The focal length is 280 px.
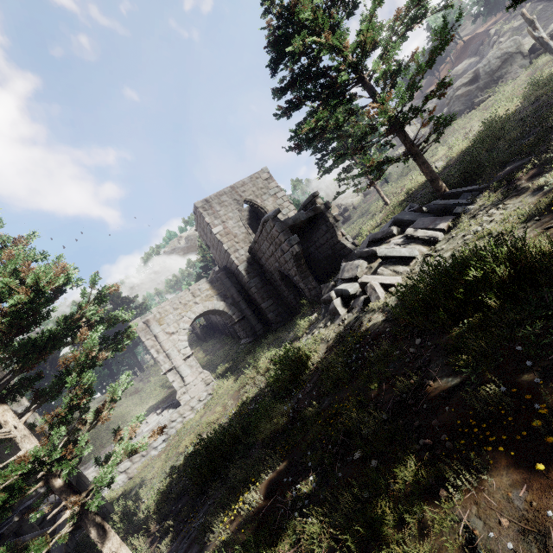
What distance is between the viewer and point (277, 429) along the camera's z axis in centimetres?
580

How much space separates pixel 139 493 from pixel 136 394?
23.0 m

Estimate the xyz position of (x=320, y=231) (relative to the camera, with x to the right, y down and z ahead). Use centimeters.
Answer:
(253, -262, 1600)

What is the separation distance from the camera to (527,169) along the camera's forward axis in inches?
276

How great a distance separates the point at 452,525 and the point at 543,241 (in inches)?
153

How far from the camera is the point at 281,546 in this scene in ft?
10.7

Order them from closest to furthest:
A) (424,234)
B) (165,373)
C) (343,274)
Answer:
1. (424,234)
2. (343,274)
3. (165,373)

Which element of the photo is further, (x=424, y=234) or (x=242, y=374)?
(x=242, y=374)

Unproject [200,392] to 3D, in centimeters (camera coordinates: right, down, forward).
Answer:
(-462, 701, 1669)

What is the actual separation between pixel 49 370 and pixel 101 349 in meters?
57.7

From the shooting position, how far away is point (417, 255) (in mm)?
7809

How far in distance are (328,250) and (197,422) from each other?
37.7 ft

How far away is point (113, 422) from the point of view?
867 inches

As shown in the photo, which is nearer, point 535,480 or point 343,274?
point 535,480

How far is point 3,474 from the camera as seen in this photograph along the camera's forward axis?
432cm

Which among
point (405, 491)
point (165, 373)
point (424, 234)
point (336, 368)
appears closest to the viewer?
point (405, 491)

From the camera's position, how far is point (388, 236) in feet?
31.2

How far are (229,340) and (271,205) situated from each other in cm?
1677

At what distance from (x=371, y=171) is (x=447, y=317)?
7.53 meters

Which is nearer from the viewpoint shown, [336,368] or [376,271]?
[336,368]

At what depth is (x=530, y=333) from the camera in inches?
118

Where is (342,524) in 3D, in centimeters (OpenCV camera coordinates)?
(70, 263, 294)

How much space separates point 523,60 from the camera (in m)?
29.5
